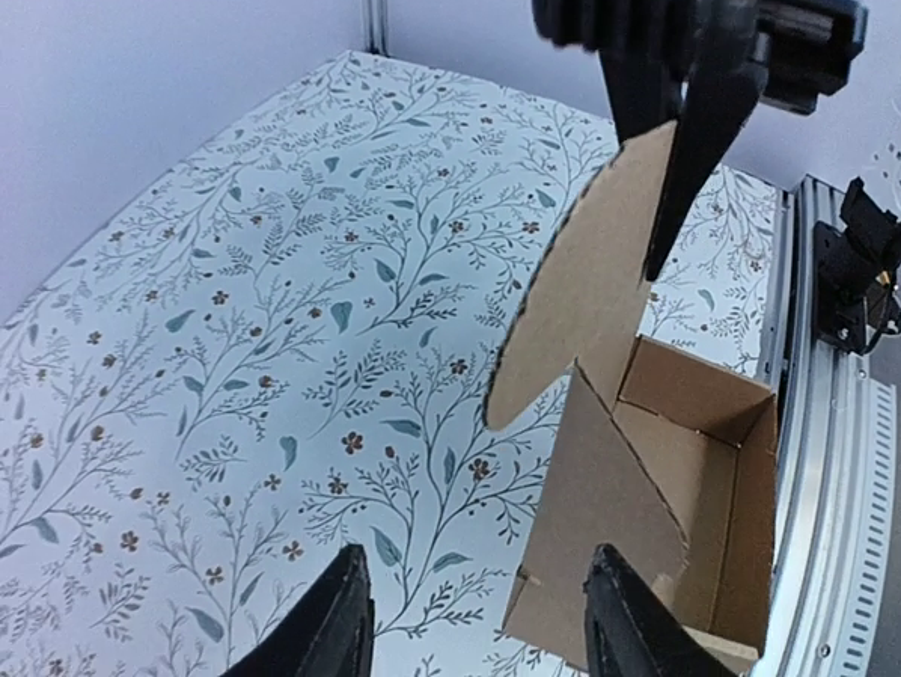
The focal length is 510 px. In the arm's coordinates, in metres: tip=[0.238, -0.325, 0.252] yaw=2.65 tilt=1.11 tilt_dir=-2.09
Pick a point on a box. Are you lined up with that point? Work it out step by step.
Box: pixel (665, 457)
Going straight down, the gripper lands at: (453, 630)
Gap right in the image ≈ 0.126 m
Gap up in the image ≈ 0.095 m
Image right, in the arm's axes = (cos(yaw), sin(yaw)) = (cos(2.65), sin(2.65)) = (-0.882, 0.472)
Image up, in the arm's axes = (-sin(yaw), cos(yaw)) = (-0.472, -0.882)
Move = gap right · image right + gap up · image up = 0.126 · (-0.882, 0.472) + 0.095 · (-0.472, -0.882) = (-0.156, -0.024) m
Goal = tip + move = (0.238, -0.325) + (-0.156, -0.024) = (0.082, -0.349) m
Length of the move = √((-0.156)² + (-0.024)²) = 0.158 m
Lined up (within 0.02 m)? 0.158 ≥ 0.02, so no
